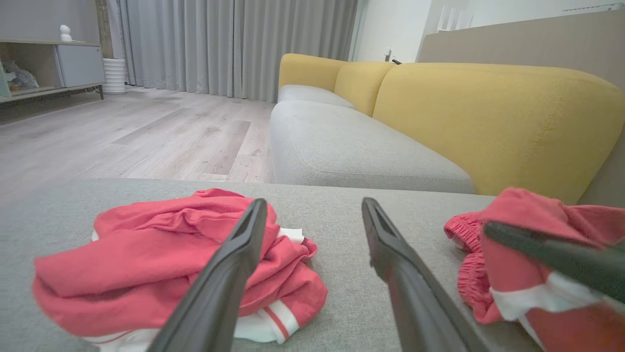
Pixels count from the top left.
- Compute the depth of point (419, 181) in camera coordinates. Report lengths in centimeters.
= 66.6
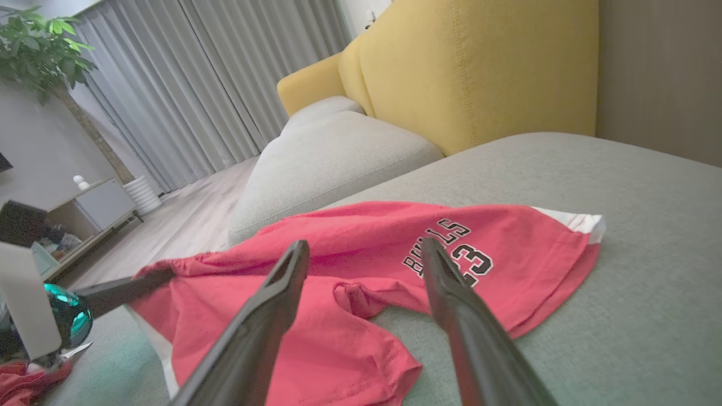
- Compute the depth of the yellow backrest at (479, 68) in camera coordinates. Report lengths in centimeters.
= 50.8
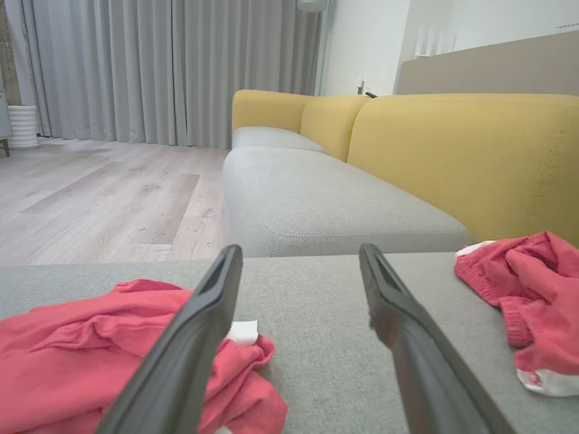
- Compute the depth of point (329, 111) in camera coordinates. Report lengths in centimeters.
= 197.4
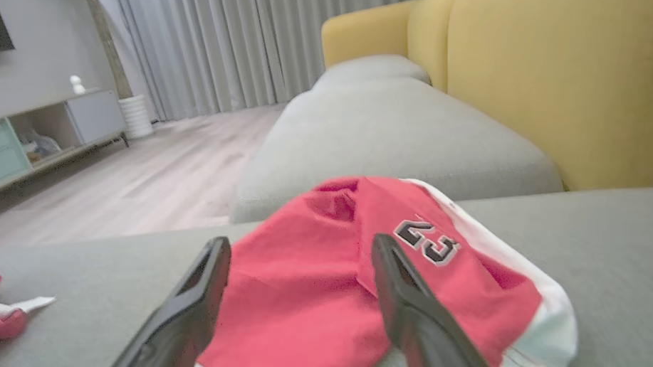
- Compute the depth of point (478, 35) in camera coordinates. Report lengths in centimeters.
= 106.9
